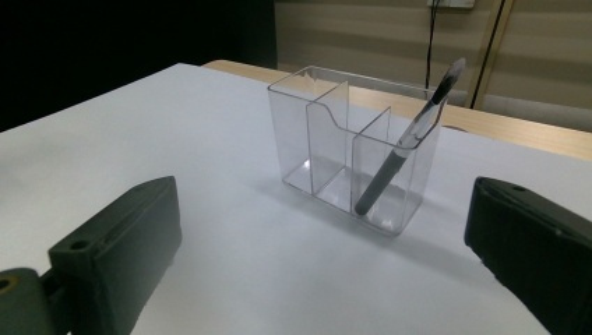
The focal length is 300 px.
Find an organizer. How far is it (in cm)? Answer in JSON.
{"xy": [338, 133], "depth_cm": 22.1}
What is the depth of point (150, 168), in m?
0.35
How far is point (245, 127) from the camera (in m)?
0.40
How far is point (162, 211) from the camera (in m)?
0.08
